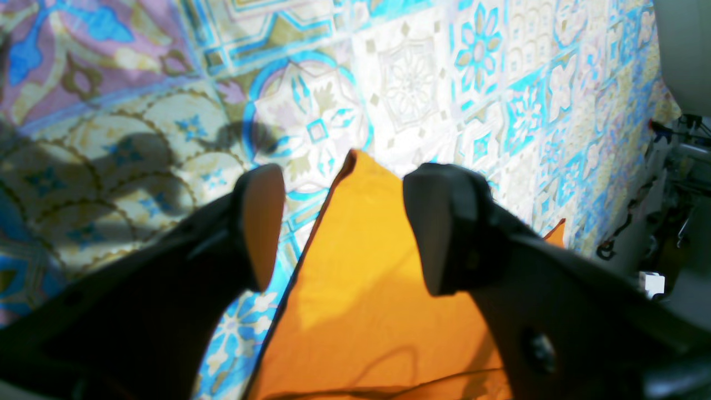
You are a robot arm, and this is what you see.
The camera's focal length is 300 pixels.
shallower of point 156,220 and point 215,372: point 156,220
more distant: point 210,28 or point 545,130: point 545,130
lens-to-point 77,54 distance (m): 0.113
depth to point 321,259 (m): 0.216
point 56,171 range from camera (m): 0.118
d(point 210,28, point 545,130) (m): 0.397
